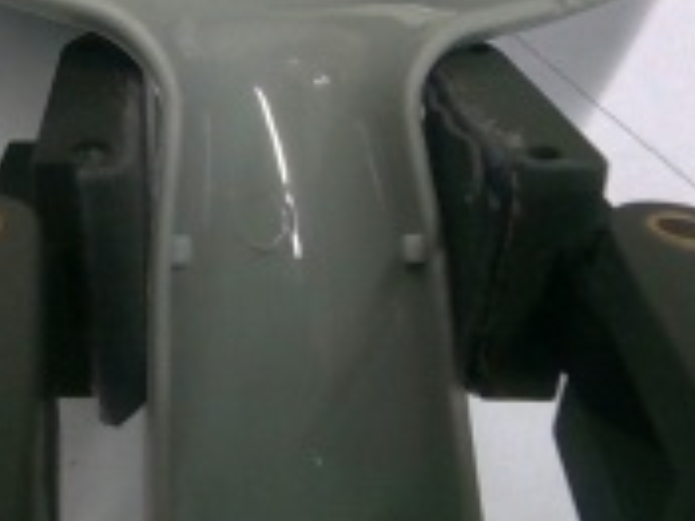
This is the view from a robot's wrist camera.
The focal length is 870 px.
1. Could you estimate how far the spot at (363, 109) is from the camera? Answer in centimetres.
9.7 centimetres
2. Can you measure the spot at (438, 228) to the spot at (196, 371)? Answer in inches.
1.1 inches
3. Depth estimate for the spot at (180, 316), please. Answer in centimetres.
8.7 centimetres
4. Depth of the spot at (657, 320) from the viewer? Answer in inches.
2.8 inches
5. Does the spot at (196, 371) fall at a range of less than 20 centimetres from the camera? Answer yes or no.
yes
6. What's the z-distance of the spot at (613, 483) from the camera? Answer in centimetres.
7.8 centimetres
